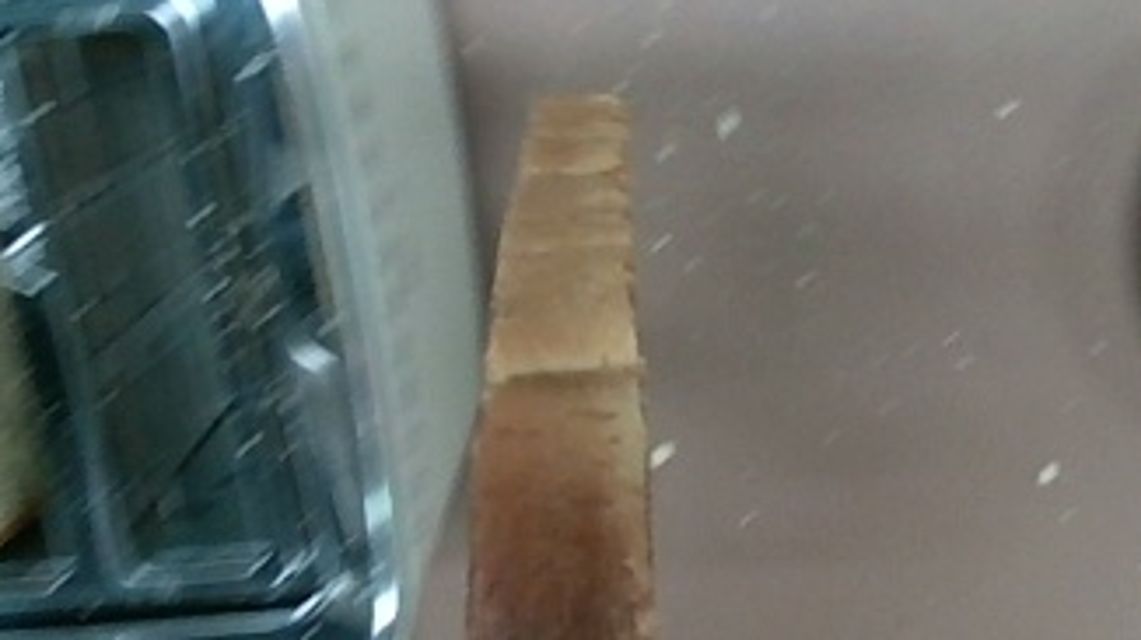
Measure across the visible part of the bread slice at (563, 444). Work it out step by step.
Physical size: about 1.8 cm
Edge pixels: (474, 444), (649, 444)
Size in pixels = 649 - 474 = 175 px
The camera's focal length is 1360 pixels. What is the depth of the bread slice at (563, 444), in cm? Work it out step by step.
Distance = focal length * physical size / size in pixels = 1360 * 1.8 / 175 = 14.0 cm
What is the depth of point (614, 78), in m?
0.49
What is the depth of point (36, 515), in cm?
34.6
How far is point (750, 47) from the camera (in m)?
0.48
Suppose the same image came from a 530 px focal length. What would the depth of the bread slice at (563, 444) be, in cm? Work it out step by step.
Distance = focal length * physical size / size in pixels = 530 * 1.8 / 175 = 5.5 cm
